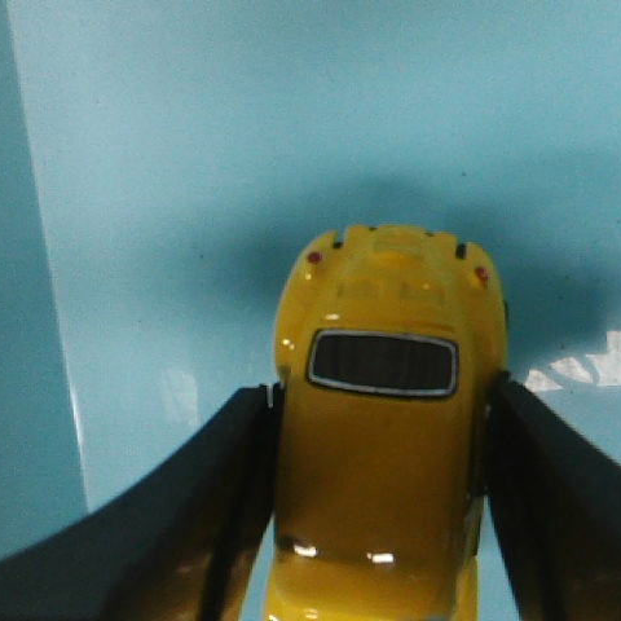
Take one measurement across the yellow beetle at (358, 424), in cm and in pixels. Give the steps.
Real size ≈ 3.7 cm
Edge pixels: (283, 421), (482, 429)
Size in the image = √((482 - 283)² + (429 - 421)²) = 199 px
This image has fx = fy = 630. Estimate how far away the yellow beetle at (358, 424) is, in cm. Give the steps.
Distance from the camera = focal length · real size / size in the image = 630 · 3.7 / 199 = 11.7 cm
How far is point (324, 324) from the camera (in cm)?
11.7
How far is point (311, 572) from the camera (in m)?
0.11
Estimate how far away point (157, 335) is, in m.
0.19
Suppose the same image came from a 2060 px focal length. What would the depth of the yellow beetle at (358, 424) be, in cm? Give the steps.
Distance from the camera = focal length · real size / size in the image = 2060 · 3.7 / 199 = 38.3 cm
